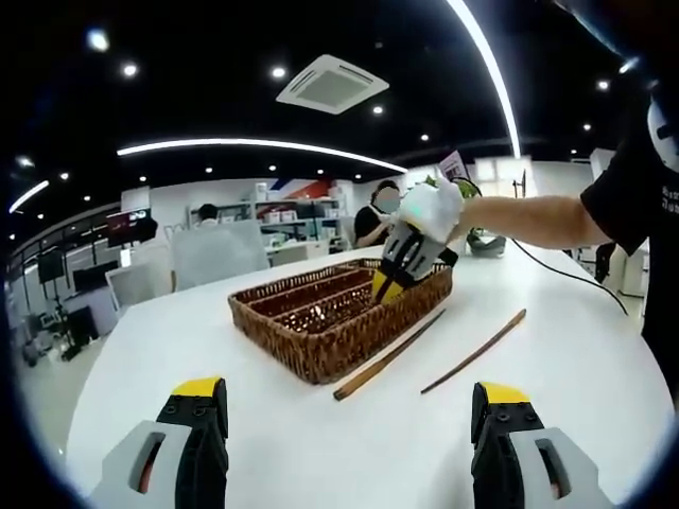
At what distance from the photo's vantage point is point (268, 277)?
75.6cm

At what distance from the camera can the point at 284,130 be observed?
2930mm

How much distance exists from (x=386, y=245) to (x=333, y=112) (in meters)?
2.87

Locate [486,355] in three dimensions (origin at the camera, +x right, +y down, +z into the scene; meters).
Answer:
(0.140, 0.084, 0.191)

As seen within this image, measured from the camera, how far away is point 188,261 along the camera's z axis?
2.549ft

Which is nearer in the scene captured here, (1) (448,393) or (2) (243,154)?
(1) (448,393)

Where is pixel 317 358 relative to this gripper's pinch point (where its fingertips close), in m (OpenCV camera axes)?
(-0.027, 0.022, 0.059)

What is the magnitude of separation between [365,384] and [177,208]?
4942 millimetres

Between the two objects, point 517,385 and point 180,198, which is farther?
point 180,198

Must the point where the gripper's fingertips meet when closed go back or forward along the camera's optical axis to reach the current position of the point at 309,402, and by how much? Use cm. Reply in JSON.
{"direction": "forward", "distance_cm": 4.0}

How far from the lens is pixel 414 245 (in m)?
0.32

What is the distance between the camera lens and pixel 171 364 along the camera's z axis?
0.21 metres

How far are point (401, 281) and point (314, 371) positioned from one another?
190mm

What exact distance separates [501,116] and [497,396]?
421.2 centimetres

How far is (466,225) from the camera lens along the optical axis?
0.32m

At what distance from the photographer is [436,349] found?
0.23 m

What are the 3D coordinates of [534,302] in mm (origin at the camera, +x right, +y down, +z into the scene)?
(315, 48, 289)

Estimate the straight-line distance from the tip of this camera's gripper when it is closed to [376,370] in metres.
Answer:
0.09

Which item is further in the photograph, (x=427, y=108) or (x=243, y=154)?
(x=243, y=154)

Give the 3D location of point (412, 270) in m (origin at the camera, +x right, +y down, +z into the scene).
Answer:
(0.088, -0.006, 0.317)

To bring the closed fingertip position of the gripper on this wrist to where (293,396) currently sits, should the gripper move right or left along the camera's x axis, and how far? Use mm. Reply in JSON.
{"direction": "left", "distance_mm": 49}

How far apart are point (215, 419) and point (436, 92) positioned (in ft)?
11.32

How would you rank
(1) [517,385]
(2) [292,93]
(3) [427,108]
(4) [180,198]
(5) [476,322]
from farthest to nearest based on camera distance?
1. (4) [180,198]
2. (3) [427,108]
3. (2) [292,93]
4. (5) [476,322]
5. (1) [517,385]

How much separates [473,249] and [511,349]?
689 mm

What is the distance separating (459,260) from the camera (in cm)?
72.2

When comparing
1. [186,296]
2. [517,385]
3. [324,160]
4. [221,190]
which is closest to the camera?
[517,385]

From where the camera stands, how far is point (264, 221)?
4077 mm
